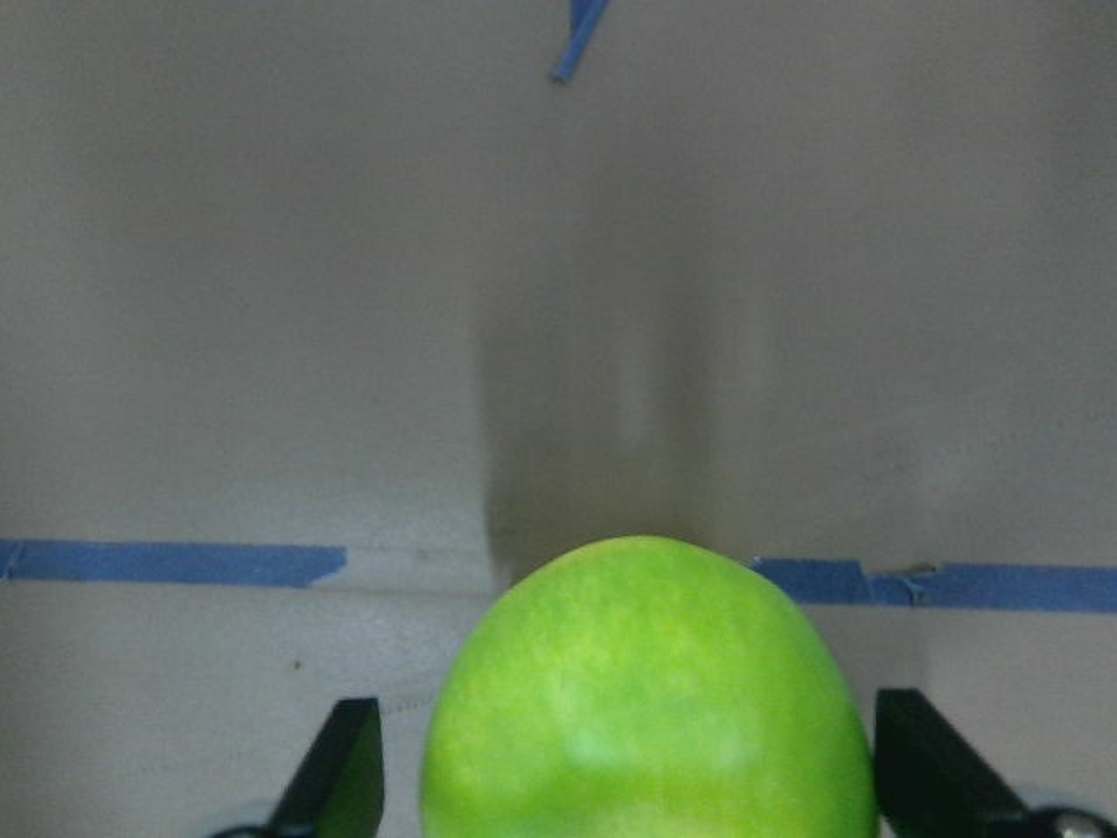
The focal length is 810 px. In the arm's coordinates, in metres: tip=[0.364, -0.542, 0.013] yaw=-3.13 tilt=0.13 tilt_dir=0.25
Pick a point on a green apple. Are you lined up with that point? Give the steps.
Green apple: at (646, 690)
Spot straight below the gripper: (621, 711)
Gap right in the picture ≈ 0.005 m
Gap up in the picture ≈ 0.018 m
Picture right, in the arm's axes = (cos(yaw), sin(yaw)) = (cos(-3.13), sin(-3.13)) = (-1.000, -0.012)
Picture up, in the arm's axes = (-sin(yaw), cos(yaw)) = (0.012, -1.000)
Move = gap right × picture right + gap up × picture up = 0.005 × (-1.000, -0.012) + 0.018 × (0.012, -1.000) = (-0.005, -0.018) m
Target = tip + move = (0.364, -0.542) + (-0.005, -0.018) = (0.359, -0.560) m
Distance to move = √((-0.005)² + (-0.018)²) = 0.019 m
Lined up (within 0.02 m)? 0.019 < 0.02, so yes
